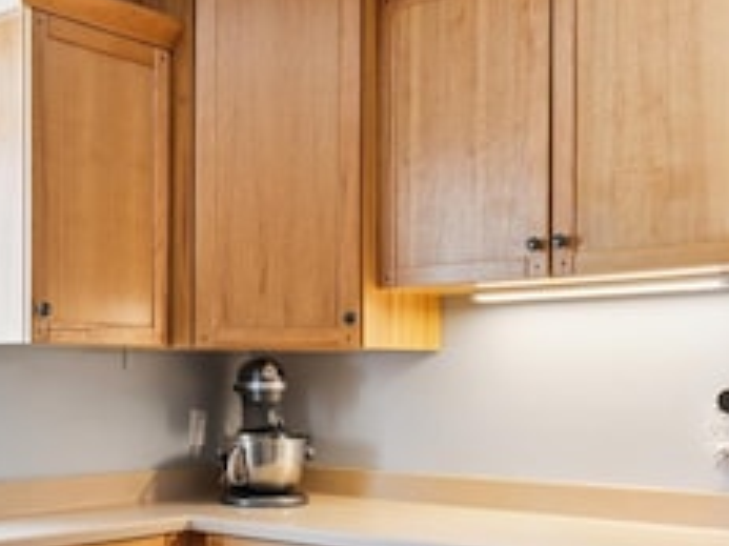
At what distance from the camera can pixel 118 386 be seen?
10.6 feet

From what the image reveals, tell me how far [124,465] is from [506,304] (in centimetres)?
119

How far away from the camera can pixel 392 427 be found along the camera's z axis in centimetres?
330

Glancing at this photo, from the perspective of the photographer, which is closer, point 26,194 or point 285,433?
point 26,194

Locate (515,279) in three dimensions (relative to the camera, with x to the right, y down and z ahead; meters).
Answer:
(0.35, 0.03, 2.81)

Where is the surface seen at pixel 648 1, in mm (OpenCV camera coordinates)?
(598, -583, 2700)

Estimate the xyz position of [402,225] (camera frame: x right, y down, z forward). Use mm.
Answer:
(85, -117, 3005)

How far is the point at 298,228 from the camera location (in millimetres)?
3021

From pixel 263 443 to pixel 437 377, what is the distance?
1.75 ft

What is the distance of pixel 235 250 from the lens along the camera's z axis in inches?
119

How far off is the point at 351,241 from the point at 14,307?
0.91 m

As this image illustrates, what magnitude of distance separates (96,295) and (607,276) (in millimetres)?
1252

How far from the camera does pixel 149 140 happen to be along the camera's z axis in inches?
120

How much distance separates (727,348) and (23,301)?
5.56 feet

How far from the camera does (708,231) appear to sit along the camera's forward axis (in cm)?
257

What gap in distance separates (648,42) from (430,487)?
1.29 metres

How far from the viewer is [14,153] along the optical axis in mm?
2721

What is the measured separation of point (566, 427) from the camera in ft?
9.88

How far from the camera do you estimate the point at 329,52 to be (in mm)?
3050
